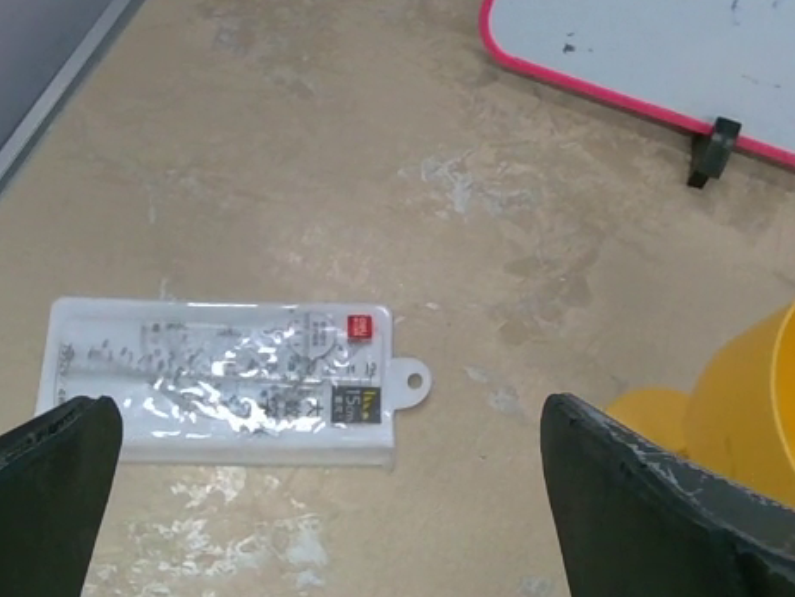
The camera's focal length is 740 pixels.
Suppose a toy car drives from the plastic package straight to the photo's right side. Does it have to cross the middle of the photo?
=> yes
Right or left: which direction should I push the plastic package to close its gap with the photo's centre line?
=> right
